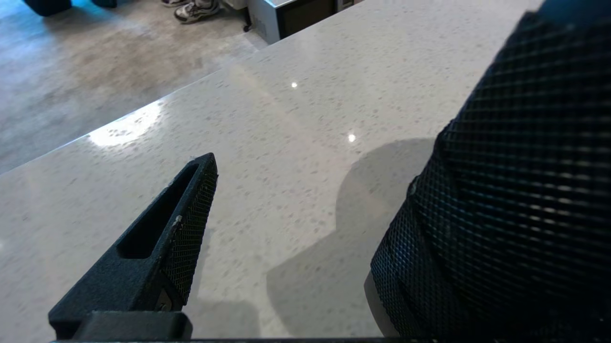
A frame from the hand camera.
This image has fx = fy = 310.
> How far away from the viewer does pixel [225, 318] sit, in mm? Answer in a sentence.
It's about 168 mm away.
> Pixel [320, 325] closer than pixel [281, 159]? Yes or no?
Yes.
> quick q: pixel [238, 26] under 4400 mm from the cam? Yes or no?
Yes.
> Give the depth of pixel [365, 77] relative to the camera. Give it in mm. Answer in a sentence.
Its depth is about 268 mm.
